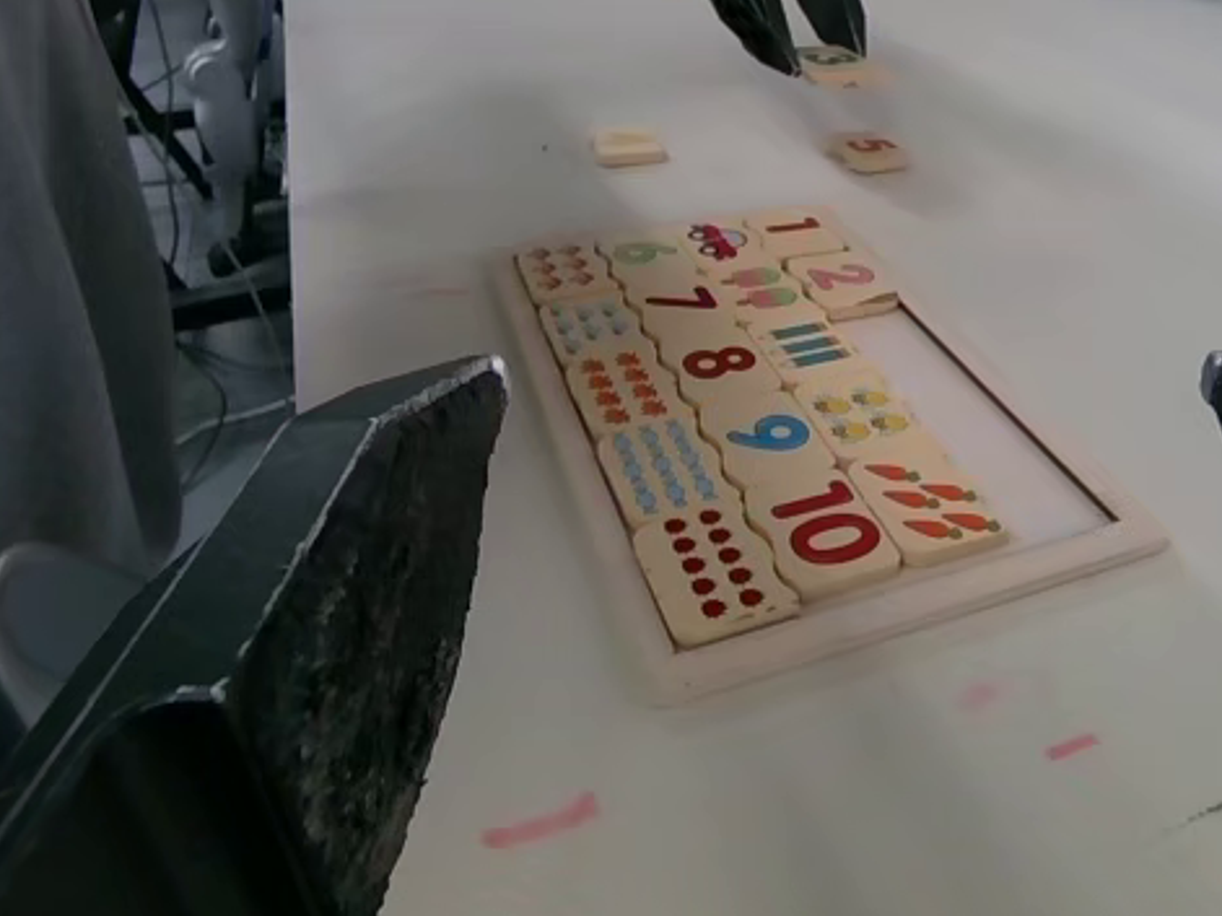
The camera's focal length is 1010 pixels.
Seen from the camera, the tile at 704,564 lies at a depth of 23 cm.
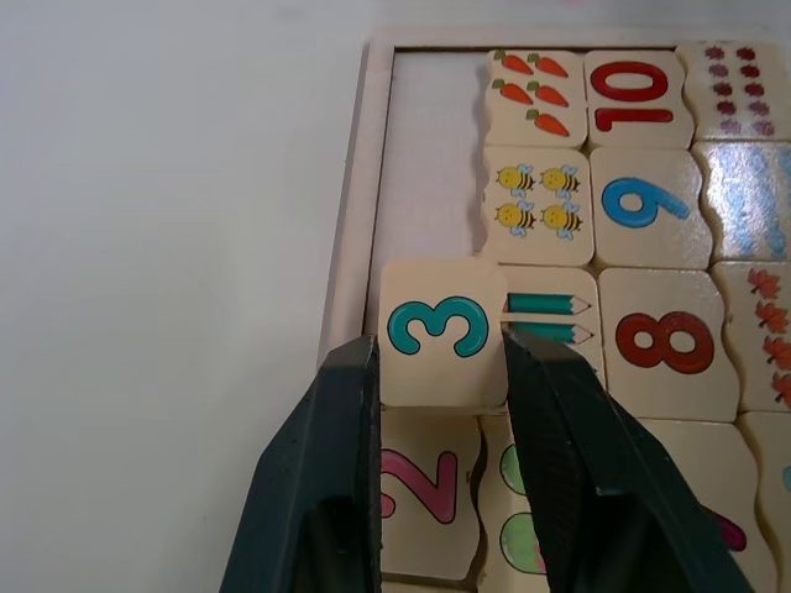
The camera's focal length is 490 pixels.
Seen from the camera, the number tile at 635,104 lies at a depth of 14 cm.
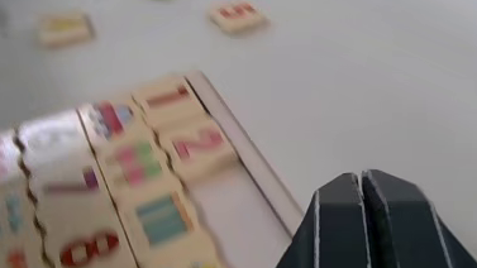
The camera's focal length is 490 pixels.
Seen from the camera, the tile at 200,151 lies at a depth of 22 cm.
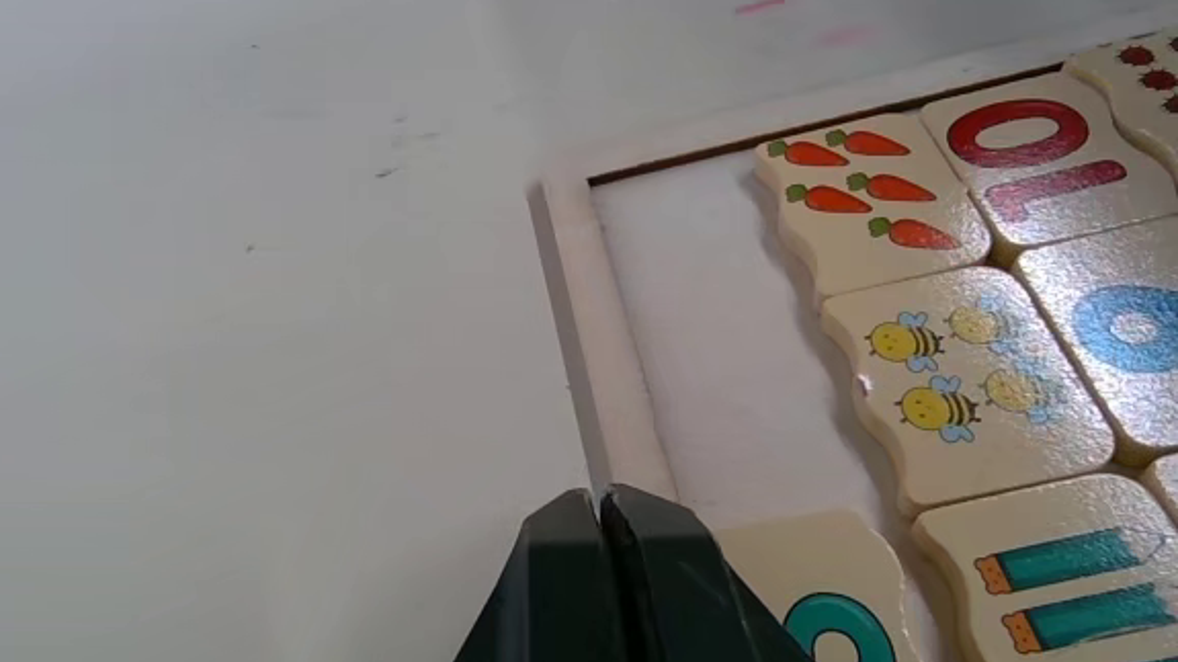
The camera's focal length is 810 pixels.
Seen from the camera, the tile at 965,388 lies at a depth of 11 cm.
